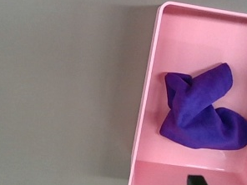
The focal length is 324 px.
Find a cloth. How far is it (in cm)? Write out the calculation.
Pixel: (204, 114)
Edges: (206, 148), (210, 69)
Span in the image = sqrt((210 - 206)^2 + (148 - 69)^2) = 79 px
Actual span ≈ 14.1 cm
Depth = focal length * actual span / span in the image = 324 * 14.1 / 79 = 57.8 cm
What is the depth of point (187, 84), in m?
0.564
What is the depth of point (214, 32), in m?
0.571
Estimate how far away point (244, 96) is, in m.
0.600
